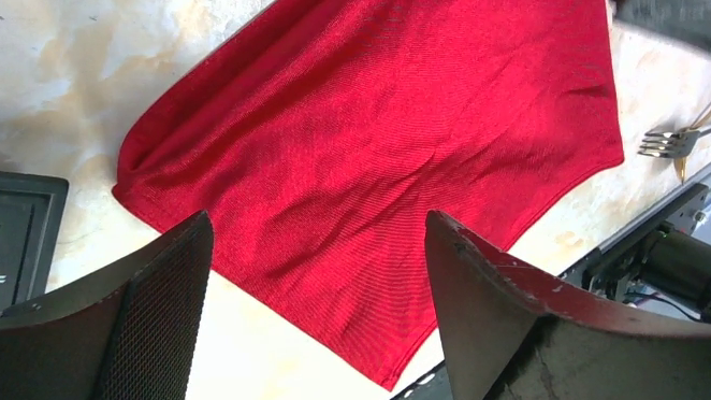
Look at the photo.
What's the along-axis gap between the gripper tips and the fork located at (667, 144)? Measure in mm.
182 millimeters
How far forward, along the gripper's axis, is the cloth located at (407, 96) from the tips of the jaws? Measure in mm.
81 millimeters
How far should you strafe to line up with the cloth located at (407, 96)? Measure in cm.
4 centimeters to the right
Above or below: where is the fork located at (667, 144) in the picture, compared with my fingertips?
above
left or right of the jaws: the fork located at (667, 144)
right
